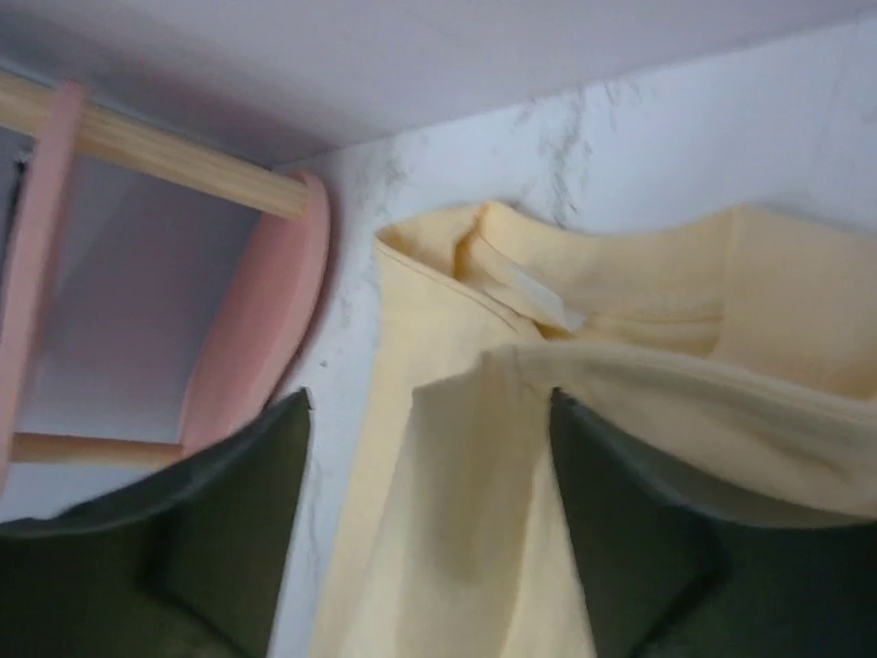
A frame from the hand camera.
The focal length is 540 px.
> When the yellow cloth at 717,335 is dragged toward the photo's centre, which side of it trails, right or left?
right
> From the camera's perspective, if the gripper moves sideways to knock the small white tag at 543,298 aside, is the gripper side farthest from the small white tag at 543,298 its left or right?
left
